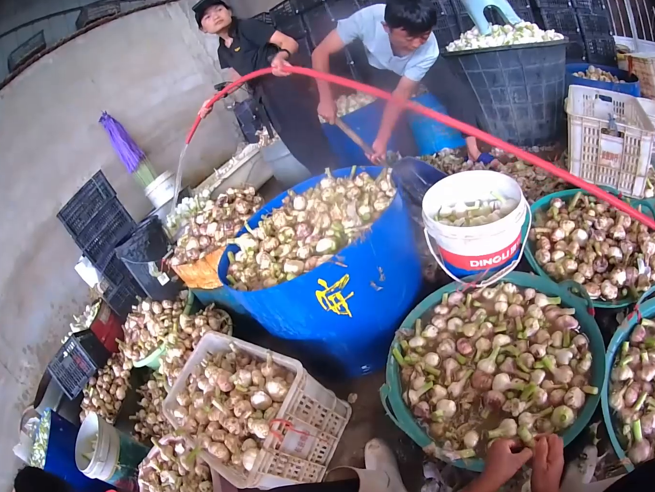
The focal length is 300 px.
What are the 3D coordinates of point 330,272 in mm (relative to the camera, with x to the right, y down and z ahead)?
(8, 60, 665)

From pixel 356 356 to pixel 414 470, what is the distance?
1.220ft

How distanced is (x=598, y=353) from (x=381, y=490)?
0.558 metres

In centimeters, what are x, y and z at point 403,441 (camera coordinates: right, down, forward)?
(18.8, 51.7, 64.4)

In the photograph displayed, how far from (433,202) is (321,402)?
2.203 ft

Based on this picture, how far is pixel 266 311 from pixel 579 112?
1587 millimetres

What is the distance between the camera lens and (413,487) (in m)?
0.528

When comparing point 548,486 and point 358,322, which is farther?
point 358,322

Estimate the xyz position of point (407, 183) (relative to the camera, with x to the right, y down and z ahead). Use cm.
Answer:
(36.9, -30.1, 134.8)

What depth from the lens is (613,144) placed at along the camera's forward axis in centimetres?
60.8

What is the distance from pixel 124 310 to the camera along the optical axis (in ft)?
5.360

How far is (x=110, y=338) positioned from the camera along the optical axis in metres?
1.480

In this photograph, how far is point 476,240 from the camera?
70.1 cm

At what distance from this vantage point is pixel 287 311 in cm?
71.8

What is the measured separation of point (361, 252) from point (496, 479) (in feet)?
1.735

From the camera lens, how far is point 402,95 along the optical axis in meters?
1.158

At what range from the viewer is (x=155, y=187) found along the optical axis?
1821 mm

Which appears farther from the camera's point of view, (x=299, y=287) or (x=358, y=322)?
(x=358, y=322)

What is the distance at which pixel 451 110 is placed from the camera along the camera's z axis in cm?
157.6

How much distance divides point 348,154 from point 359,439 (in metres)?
1.194

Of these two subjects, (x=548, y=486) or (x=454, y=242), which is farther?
(x=454, y=242)
